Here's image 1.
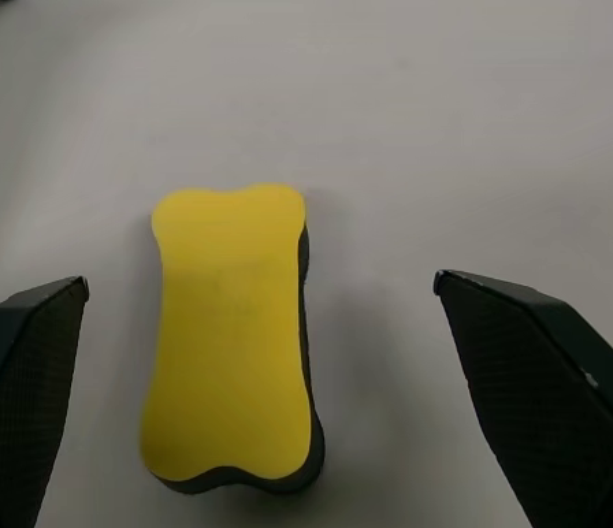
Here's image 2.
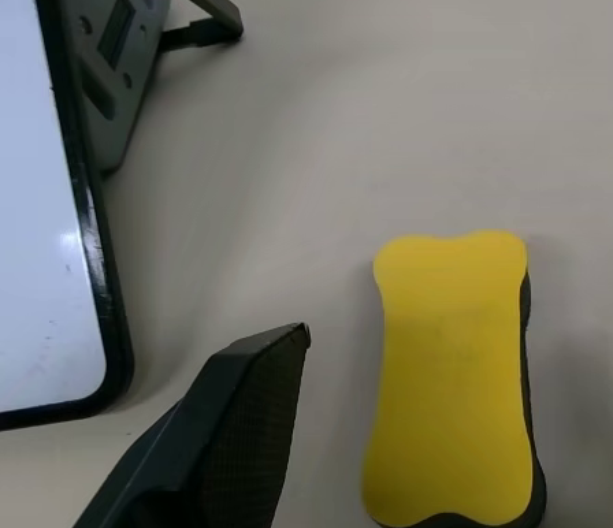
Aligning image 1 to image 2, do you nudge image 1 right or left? right
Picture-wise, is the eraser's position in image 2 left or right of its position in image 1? right
